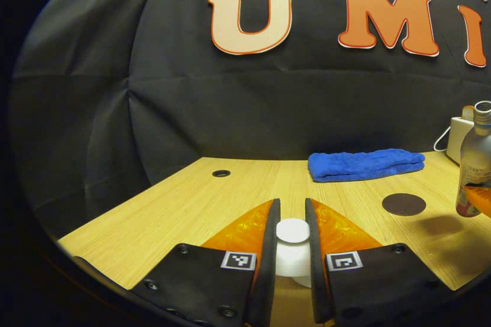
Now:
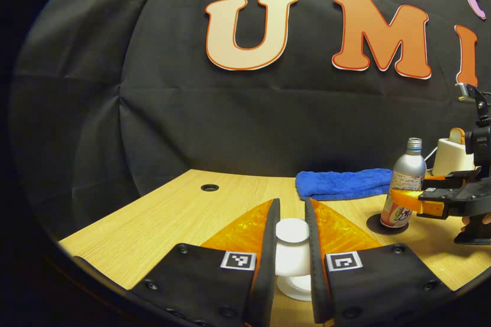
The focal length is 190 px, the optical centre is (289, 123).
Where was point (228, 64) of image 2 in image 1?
[235, 49]
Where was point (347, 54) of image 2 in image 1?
[353, 33]
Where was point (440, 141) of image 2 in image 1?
[453, 120]
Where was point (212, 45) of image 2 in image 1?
[217, 32]
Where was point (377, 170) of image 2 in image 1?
[390, 150]
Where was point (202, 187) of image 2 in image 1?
[213, 173]
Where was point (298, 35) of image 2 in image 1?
[303, 17]
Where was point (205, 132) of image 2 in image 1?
[215, 118]
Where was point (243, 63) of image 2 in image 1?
[249, 46]
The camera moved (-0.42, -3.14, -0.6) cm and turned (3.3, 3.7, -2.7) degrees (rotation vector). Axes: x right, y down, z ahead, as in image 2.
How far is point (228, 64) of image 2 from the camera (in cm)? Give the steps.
In image 1: (235, 49)
Lens distortion: too large to triangulate
Depth ~ 56.2 cm
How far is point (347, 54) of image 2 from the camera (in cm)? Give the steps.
In image 1: (353, 33)
Lens distortion: too large to triangulate
Depth ~ 52.7 cm
